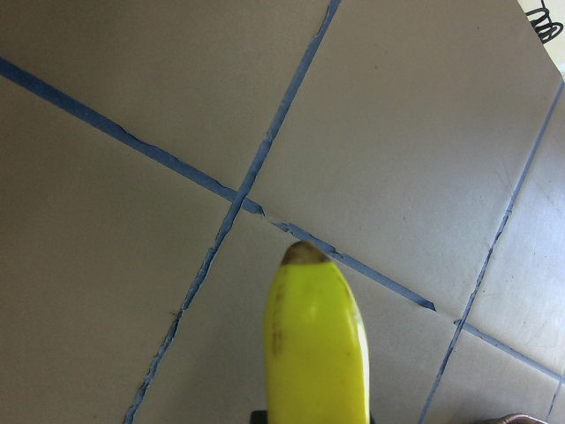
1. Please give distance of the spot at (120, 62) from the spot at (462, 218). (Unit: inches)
17.4
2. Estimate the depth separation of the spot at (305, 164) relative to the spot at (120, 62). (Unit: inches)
3.9
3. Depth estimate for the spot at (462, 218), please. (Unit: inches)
21.1
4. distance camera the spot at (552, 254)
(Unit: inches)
27.1
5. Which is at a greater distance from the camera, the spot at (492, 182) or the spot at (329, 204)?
spot at (492, 182)
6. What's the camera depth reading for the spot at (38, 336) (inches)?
11.4
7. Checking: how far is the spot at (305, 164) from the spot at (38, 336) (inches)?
10.1
